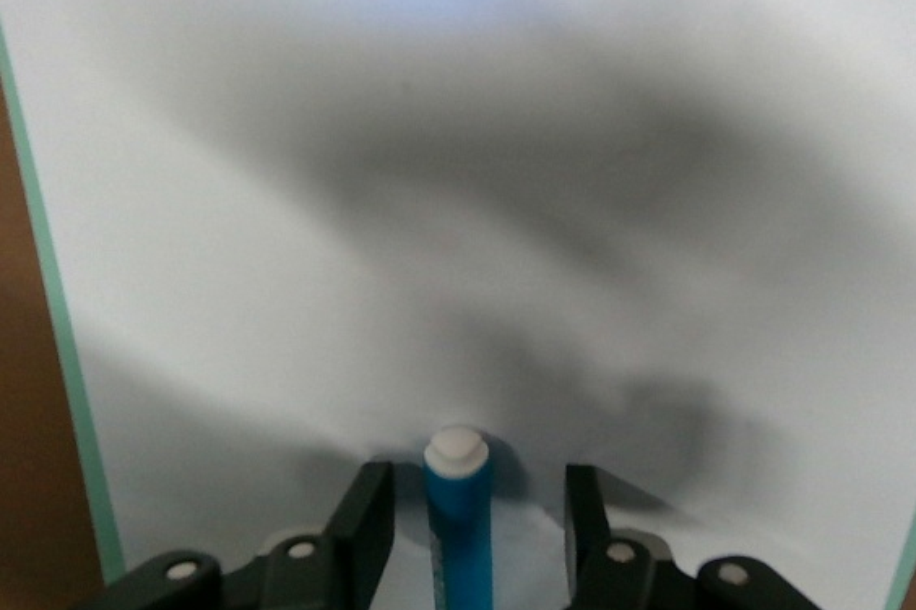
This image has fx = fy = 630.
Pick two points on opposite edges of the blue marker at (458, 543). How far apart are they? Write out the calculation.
Physical span ≈ 1.5 cm
Edge pixels: (430, 543), (488, 543)
Span in pixels = 488 − 430 = 58 px
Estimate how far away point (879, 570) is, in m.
0.160
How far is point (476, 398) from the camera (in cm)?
15.2
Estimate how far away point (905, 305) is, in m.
0.136
